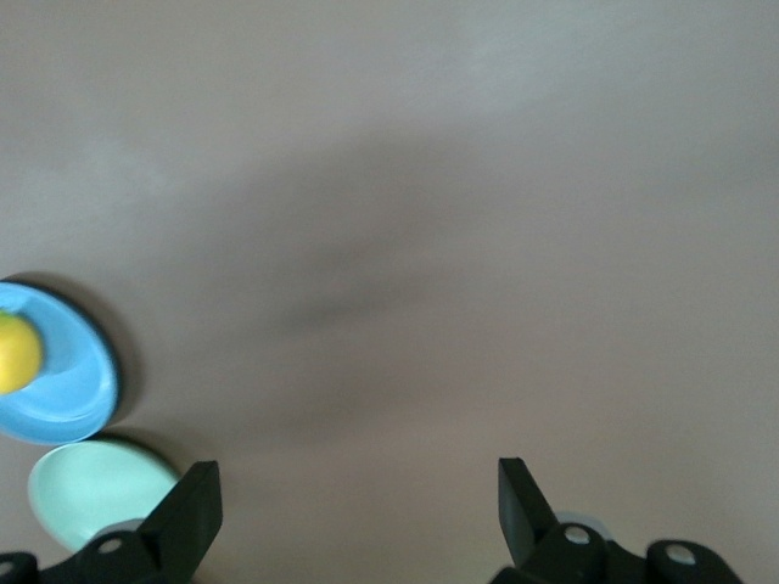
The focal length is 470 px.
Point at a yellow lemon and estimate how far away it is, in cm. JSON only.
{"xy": [20, 341], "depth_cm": 47.9}
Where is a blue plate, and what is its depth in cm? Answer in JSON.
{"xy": [68, 402], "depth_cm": 53.7}
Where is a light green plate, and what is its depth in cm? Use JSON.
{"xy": [90, 486], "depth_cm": 58.6}
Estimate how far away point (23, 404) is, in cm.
54.3
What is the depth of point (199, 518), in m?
0.131
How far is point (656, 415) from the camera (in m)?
0.473
